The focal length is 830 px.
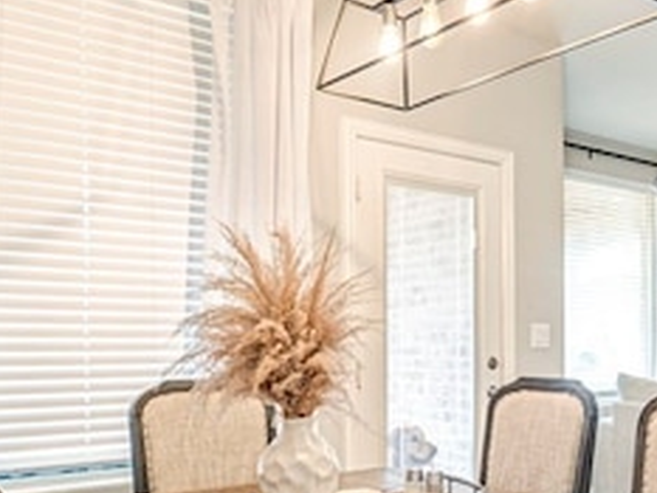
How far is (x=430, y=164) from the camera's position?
375 centimetres

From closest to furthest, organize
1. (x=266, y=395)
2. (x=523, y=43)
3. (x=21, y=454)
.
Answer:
(x=266, y=395)
(x=21, y=454)
(x=523, y=43)

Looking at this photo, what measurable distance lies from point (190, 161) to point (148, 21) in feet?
1.62

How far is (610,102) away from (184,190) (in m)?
3.08

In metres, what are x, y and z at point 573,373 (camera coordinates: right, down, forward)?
(1.76, 0.90, 5.64)

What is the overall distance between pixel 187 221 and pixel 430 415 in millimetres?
1363

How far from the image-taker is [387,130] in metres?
3.63

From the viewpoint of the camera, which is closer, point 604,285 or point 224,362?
point 224,362

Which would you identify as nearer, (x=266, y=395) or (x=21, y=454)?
(x=266, y=395)

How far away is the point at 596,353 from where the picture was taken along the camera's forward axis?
572 cm

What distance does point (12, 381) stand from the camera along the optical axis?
280cm

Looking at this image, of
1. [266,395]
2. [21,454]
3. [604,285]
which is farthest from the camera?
[604,285]

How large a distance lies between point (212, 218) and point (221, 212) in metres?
0.04

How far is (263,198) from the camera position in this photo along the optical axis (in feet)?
10.3

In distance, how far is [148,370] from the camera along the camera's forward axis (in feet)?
9.92

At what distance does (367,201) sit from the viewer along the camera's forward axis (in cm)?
356

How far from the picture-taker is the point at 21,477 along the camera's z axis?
2801 mm

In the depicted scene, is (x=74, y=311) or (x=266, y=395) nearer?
(x=266, y=395)

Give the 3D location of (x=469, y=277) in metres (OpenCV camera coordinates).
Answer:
(0.68, 0.15, 3.85)

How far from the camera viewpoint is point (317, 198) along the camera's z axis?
3412 millimetres

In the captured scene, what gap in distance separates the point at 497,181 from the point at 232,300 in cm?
237

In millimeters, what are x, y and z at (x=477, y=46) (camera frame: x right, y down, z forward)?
(736, -937, 4014)

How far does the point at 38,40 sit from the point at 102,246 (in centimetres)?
67
